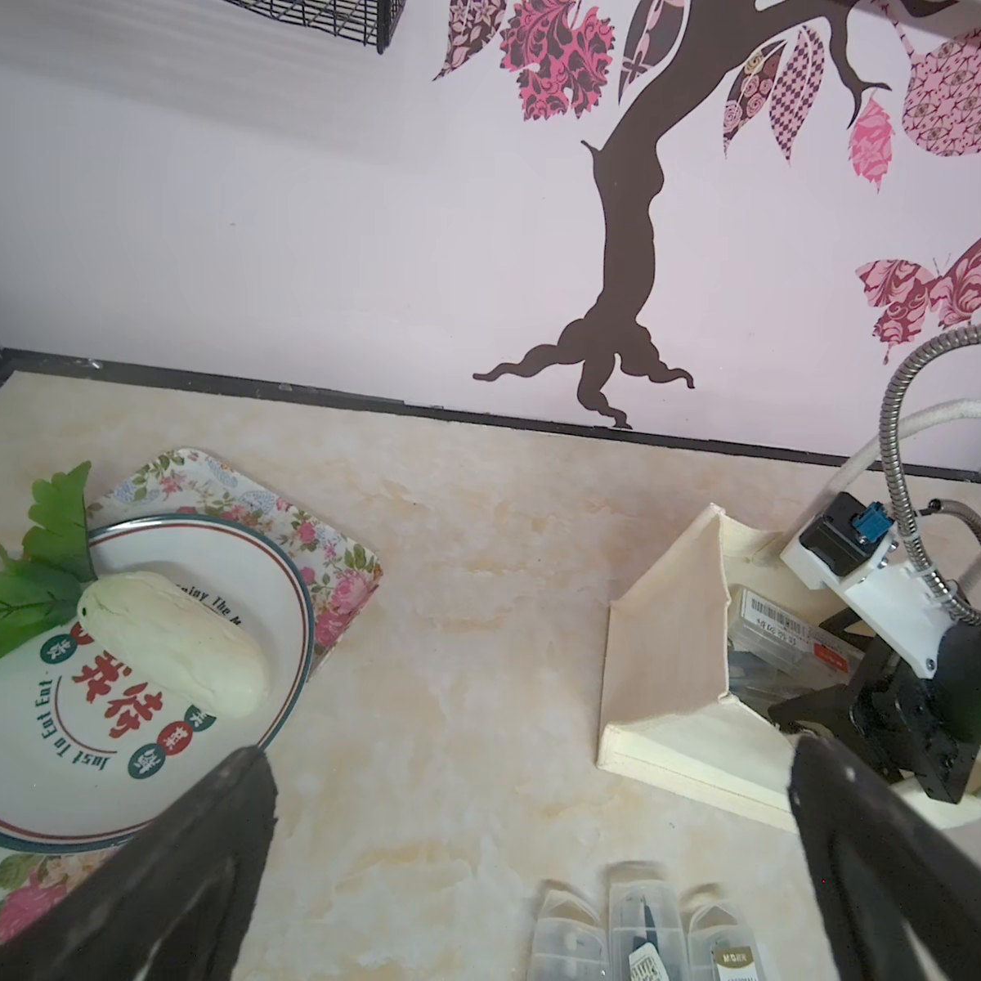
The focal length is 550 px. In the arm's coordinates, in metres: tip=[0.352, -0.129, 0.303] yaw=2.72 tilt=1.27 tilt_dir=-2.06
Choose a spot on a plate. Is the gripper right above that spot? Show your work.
Plate: at (59, 750)
Spot straight below the gripper: (406, 976)
Gap right in the picture: about -0.209 m
Gap up in the picture: about 0.086 m
Picture right, in the arm's axes = (cos(yaw), sin(yaw)) = (cos(2.72), sin(2.72)) = (-0.912, 0.409)
Picture up, in the arm's axes = (-sin(yaw), cos(yaw)) = (-0.409, -0.912)
Move = gap right * picture right + gap up * picture up = -0.209 * (-0.912, 0.409) + 0.086 * (-0.409, -0.912) = (0.155, -0.164) m
New position = tip + move = (0.352, -0.129) + (0.155, -0.164) = (0.507, -0.293) m
Length of the move = sqrt(0.155^2 + (-0.164)^2) = 0.226 m
Lined up (within 0.02 m)? 0.226 >= 0.02, so no
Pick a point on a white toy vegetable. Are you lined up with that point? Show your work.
White toy vegetable: at (146, 621)
Spot straight below the gripper: (406, 976)
Gap right in the picture: about -0.175 m
Gap up in the picture: about 0.139 m
Picture right, in the arm's axes = (cos(yaw), sin(yaw)) = (cos(2.72), sin(2.72)) = (-0.912, 0.409)
Picture up, in the arm's axes = (-sin(yaw), cos(yaw)) = (-0.409, -0.912)
Move = gap right * picture right + gap up * picture up = -0.175 * (-0.912, 0.409) + 0.139 * (-0.409, -0.912) = (0.103, -0.198) m
New position = tip + move = (0.352, -0.129) + (0.103, -0.198) = (0.455, -0.327) m
Length of the move = sqrt(0.103^2 + (-0.198)^2) = 0.223 m
Lined up (within 0.02 m)? 0.223 >= 0.02, so no
